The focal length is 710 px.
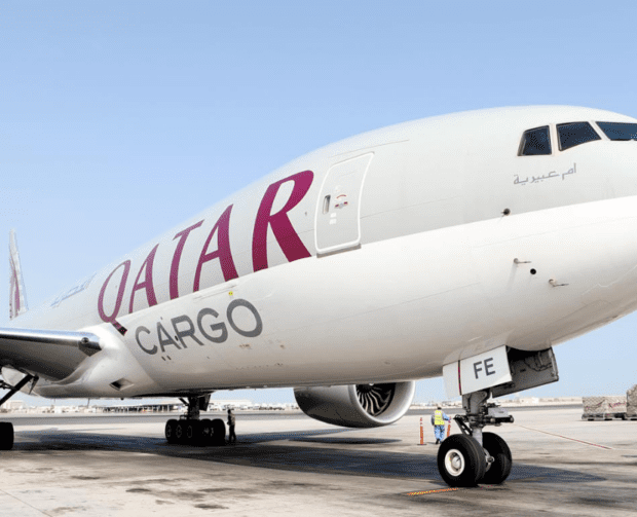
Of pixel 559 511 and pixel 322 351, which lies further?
pixel 322 351

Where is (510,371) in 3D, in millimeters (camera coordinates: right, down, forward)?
(2199, 1298, 8053)

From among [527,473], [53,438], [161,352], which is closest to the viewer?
[527,473]

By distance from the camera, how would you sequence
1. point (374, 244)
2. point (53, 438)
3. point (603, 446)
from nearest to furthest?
point (374, 244), point (603, 446), point (53, 438)

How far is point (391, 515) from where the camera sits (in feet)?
21.0

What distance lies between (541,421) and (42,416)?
49.7 m

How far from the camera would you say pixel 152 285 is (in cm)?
1238

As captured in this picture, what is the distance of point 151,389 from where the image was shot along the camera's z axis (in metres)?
13.8

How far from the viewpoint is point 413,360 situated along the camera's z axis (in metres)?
8.37

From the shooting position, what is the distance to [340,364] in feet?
29.4

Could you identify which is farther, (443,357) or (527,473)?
(527,473)

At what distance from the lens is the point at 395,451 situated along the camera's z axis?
14.9 m

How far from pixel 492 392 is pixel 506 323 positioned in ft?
4.14

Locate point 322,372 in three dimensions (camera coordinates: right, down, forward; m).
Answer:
(0.05, 1.53, 9.45)

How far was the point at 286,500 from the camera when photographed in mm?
7443

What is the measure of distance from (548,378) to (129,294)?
8045mm

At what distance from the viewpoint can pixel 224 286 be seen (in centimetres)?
1006

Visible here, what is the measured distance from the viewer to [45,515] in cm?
655

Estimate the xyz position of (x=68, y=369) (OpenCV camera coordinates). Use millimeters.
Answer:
(-5063, 2249, 14391)

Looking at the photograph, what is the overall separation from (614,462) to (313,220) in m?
7.79

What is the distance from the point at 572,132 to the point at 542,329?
2.09 m

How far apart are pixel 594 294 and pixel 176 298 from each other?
6.72m
